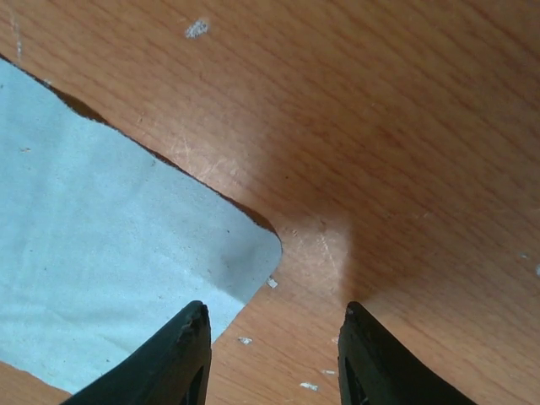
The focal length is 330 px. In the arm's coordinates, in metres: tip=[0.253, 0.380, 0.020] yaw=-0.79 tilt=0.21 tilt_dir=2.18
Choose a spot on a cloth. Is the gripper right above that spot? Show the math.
Cloth: pixel (113, 238)
Spot straight below the gripper: (280, 294)
Offset right in the picture ≈ -0.055 m
Offset up in the picture ≈ 0.016 m
Picture right, in the arm's axes = (cos(yaw), sin(yaw)) = (cos(-0.79), sin(-0.79)) = (0.704, -0.710)
Picture up, in the arm's axes = (-sin(yaw), cos(yaw)) = (0.710, 0.704)
Move = offset right × picture right + offset up × picture up = -0.055 × (0.704, -0.710) + 0.016 × (0.710, 0.704) = (-0.027, 0.050) m
Target = tip + move = (0.253, 0.380) + (-0.027, 0.050) = (0.226, 0.430) m
Length of the move = √((-0.027)² + 0.050²) = 0.057 m
Lined up (within 0.02 m)? 0.057 ≥ 0.02, so no
